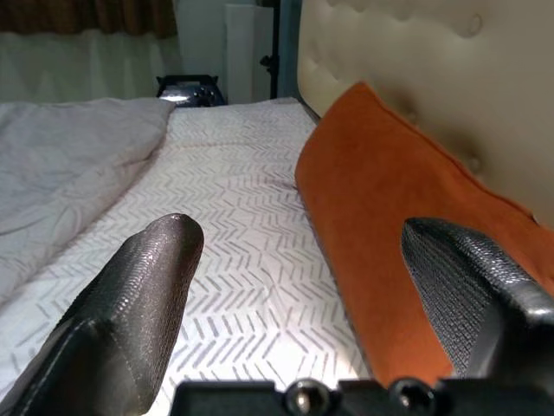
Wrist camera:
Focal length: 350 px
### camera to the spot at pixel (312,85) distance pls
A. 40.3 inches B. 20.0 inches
A

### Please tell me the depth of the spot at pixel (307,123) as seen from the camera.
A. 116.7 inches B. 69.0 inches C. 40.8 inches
C

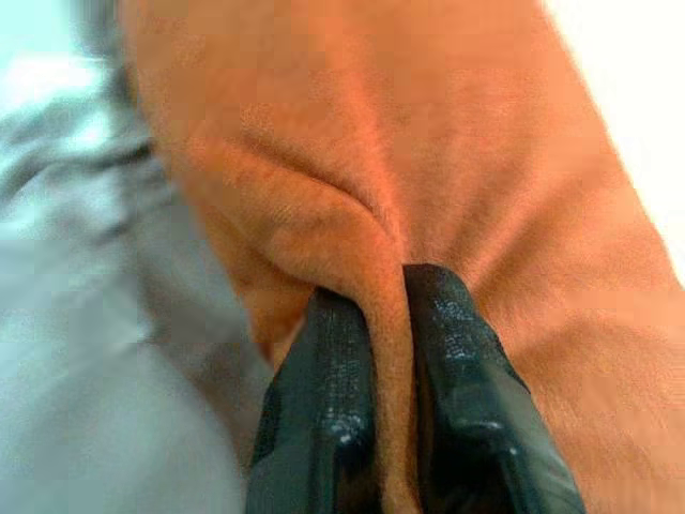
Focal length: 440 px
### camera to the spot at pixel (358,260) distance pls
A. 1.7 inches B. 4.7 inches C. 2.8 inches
C

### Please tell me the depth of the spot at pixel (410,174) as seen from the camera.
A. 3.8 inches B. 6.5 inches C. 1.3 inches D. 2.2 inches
A

